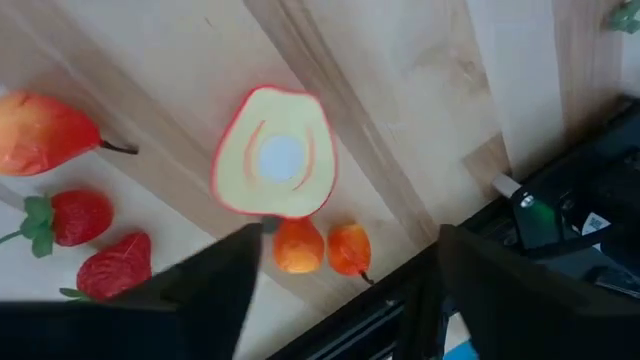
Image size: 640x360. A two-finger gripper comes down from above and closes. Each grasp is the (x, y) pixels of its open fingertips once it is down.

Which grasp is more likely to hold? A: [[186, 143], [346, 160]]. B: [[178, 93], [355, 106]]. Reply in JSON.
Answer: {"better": "A", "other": "slips"}

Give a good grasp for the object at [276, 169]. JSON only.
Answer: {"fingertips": [[189, 179], [344, 117]]}

